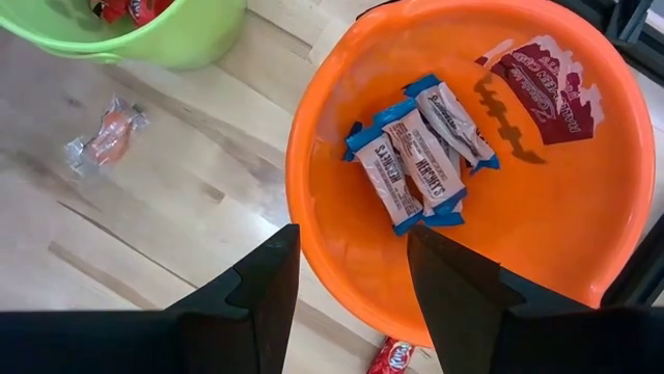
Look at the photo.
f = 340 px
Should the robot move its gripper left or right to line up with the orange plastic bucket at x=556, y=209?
right
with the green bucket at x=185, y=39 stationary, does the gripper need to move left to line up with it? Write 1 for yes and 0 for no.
1
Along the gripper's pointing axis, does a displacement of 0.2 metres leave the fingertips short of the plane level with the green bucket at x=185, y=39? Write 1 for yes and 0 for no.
0
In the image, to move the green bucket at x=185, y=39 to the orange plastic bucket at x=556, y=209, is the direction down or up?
down
